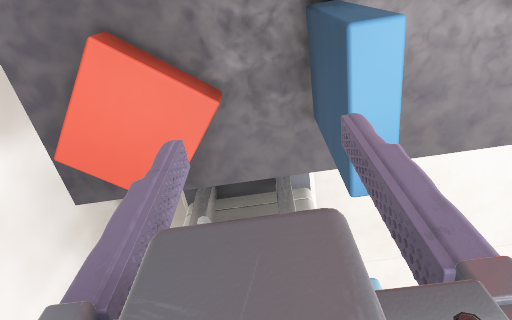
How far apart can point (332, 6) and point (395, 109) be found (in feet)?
0.57

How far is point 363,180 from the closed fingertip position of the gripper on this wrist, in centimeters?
5.7

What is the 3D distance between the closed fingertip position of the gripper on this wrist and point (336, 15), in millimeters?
214

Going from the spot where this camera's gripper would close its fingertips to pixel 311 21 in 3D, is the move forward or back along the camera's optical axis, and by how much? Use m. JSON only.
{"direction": "forward", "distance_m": 0.269}

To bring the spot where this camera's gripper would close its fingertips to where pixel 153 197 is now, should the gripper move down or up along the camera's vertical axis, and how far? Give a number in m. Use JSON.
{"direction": "down", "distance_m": 0.024}

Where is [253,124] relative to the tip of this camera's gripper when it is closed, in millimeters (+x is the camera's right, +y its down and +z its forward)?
(-8, -53, 397)

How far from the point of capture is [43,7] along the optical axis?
1.551 ft

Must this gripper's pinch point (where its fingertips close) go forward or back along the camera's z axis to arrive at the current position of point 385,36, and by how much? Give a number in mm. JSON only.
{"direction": "forward", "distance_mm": 101}

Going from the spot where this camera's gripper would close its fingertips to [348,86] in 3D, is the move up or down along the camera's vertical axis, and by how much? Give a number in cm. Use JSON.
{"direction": "up", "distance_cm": 5.7}

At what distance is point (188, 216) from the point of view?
4.187 ft

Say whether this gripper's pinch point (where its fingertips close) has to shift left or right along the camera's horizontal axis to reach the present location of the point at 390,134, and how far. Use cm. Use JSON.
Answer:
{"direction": "right", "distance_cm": 12.7}

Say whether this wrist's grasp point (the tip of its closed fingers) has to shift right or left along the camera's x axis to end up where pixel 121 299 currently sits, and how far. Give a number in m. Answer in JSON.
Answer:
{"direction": "left", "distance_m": 0.040}

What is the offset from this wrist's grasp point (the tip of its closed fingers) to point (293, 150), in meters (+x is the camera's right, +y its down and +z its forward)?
(0.065, -0.008, 0.422)

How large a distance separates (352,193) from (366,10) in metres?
0.18

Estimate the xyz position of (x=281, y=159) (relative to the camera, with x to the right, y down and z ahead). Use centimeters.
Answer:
(4.7, -0.1, 60.0)

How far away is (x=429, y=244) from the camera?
8.2cm

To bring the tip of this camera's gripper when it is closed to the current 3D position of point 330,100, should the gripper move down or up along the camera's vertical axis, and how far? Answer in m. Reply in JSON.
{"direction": "up", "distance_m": 0.061}

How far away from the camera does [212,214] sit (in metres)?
1.18

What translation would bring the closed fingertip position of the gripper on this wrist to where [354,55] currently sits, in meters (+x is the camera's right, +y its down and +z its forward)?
(0.081, -0.080, 0.108)

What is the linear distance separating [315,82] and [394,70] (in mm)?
203
